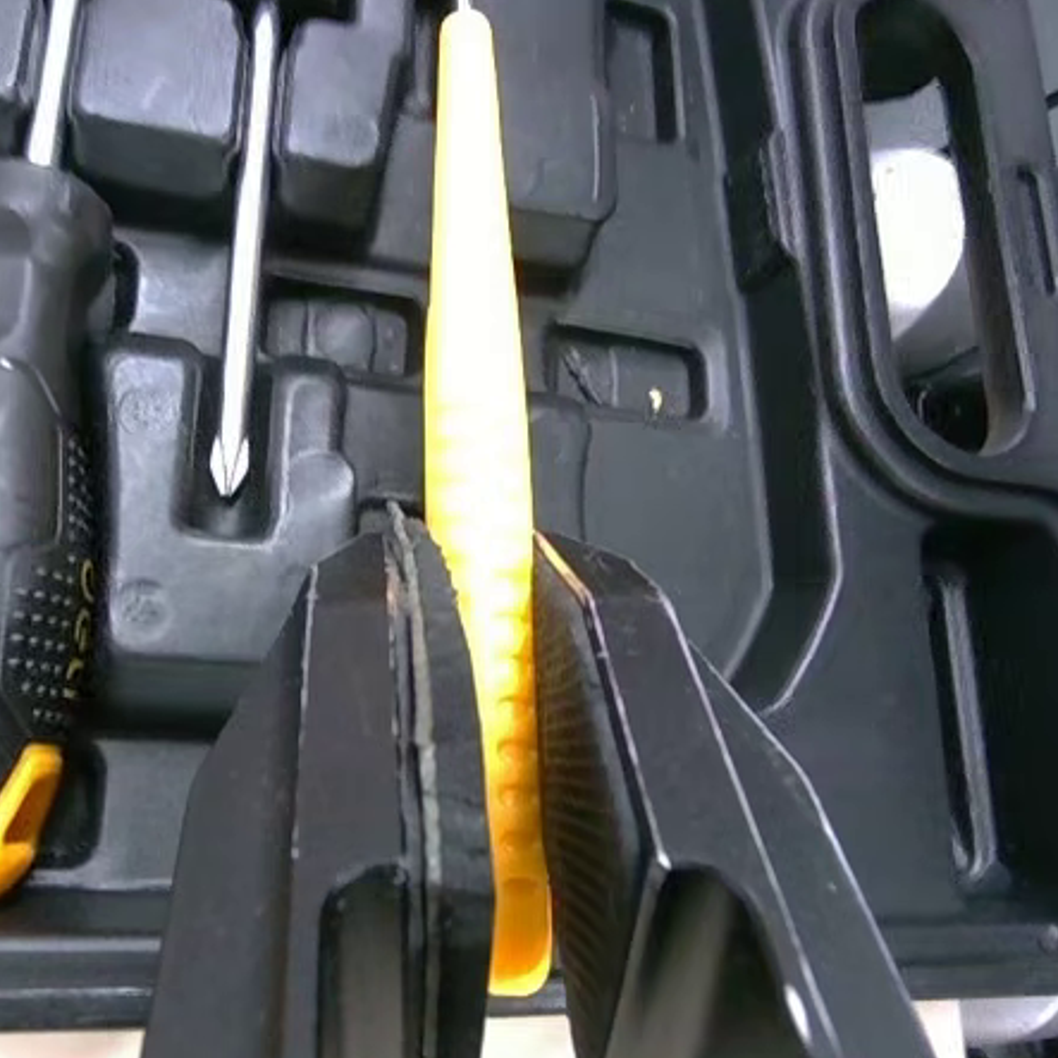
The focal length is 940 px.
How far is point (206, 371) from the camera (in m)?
0.132
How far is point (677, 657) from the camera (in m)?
0.069
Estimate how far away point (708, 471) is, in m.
0.160
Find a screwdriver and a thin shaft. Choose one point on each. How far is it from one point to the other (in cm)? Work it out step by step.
Screwdriver: at (478, 509), depth ≈ 9.8 cm
Thin shaft: at (44, 139), depth ≈ 12.9 cm
Offset in the image plane ≈ 7.8 cm
Depth offset = 12.9 - 9.8 = 3.1 cm
Straight-line distance = sqrt(offset in the image plane^2 + depth offset^2) = sqrt(7.8^2 + 3.1^2) = 8.4 cm
